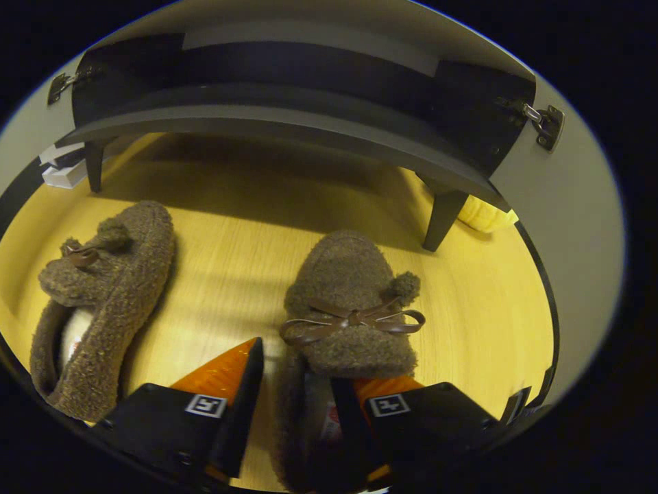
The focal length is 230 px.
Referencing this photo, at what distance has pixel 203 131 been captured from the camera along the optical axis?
0.119 meters

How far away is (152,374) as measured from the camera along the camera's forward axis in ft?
0.303

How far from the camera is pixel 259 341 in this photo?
5.24 inches

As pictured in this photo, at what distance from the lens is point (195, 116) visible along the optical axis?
0.358ft

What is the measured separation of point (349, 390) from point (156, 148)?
43.7 cm

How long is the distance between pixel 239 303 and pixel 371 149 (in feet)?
0.543

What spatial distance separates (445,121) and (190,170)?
39.0 centimetres

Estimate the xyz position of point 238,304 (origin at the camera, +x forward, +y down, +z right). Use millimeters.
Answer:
(155, 52, -70)

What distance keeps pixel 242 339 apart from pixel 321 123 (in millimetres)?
189

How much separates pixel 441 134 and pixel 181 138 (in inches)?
17.35

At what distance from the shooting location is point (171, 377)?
9.8cm

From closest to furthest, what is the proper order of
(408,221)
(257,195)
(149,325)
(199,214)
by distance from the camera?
(149,325), (199,214), (257,195), (408,221)

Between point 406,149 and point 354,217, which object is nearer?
point 406,149

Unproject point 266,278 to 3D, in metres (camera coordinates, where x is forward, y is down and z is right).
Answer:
(0.177, 0.030, -0.053)

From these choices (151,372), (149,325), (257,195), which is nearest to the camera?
(151,372)

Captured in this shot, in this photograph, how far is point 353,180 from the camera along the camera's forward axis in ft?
1.041

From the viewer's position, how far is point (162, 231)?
12.8cm

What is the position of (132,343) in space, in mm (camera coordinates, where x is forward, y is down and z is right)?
(100, 85, -146)

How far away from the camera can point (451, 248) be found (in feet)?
0.953

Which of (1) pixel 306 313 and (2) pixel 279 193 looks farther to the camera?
(2) pixel 279 193

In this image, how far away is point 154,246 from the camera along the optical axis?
11.8cm
